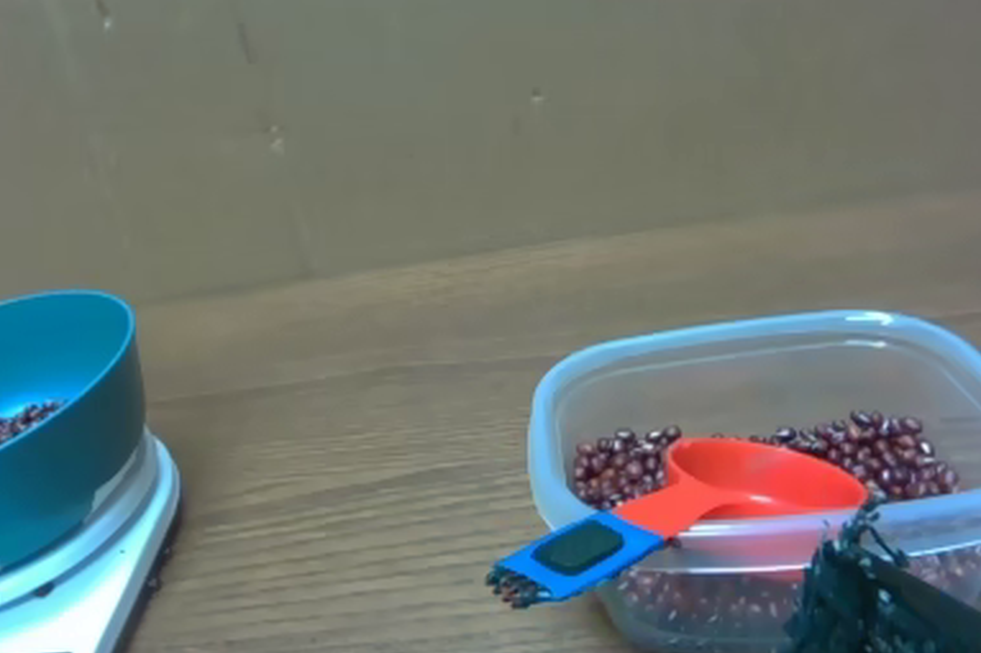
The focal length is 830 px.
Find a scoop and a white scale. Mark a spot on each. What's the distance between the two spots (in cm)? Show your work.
Scoop: pixel (741, 480), depth ~ 28.2 cm
White scale: pixel (67, 597), depth ~ 34.7 cm
Gap in the image plane ~ 26.4 cm
Depth gap = 34.7 - 28.2 = 6.5 cm
Straight-line distance = sqrt(gap in the image plane**2 + depth gap**2) = sqrt(26.4**2 + 6.5**2) = 27.2 cm
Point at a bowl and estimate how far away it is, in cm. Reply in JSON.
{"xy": [39, 346], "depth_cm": 44.5}
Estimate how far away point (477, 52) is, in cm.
57.2
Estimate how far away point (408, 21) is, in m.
0.569
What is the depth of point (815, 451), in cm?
32.1
